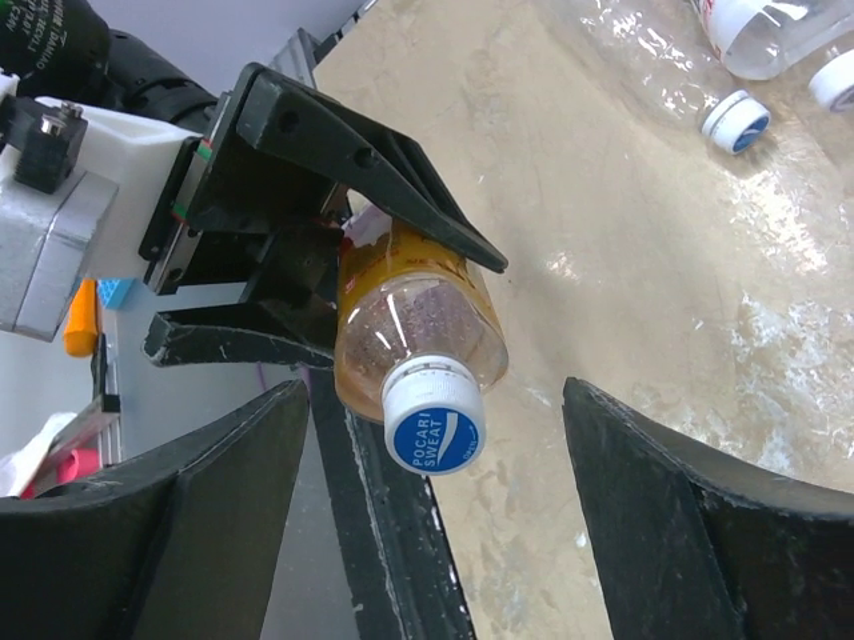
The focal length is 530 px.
the white cap at (431, 392) camera depth ... 6 in
